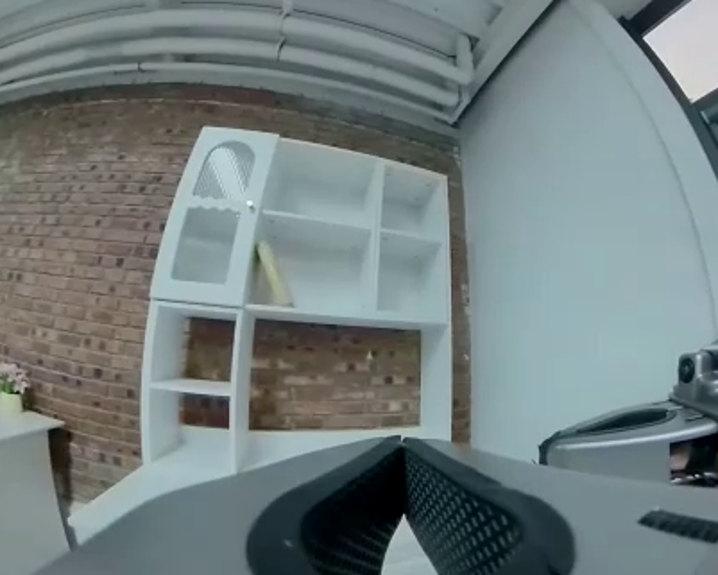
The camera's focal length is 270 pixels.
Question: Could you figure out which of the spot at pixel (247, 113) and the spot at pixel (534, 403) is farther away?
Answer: spot at pixel (247, 113)

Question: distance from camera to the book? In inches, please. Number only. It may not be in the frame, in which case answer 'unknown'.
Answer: 34.3

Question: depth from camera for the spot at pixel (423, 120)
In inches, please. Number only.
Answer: 61.9

